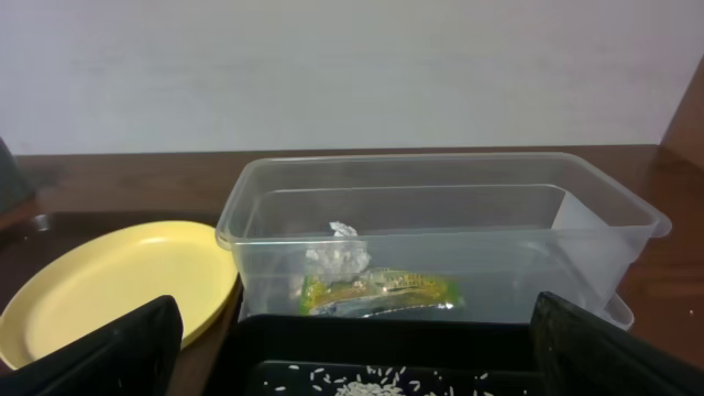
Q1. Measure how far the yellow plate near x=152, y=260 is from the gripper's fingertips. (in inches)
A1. It measures 13.4 in.

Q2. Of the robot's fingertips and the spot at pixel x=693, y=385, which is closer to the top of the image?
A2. The robot's fingertips are closer to the top edge than the spot at pixel x=693, y=385.

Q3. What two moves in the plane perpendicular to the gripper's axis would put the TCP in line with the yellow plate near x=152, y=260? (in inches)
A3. You'd move 8.1 in left and 5.6 in down.

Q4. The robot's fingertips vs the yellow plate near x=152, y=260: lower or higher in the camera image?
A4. The robot's fingertips are lower in the camera image.

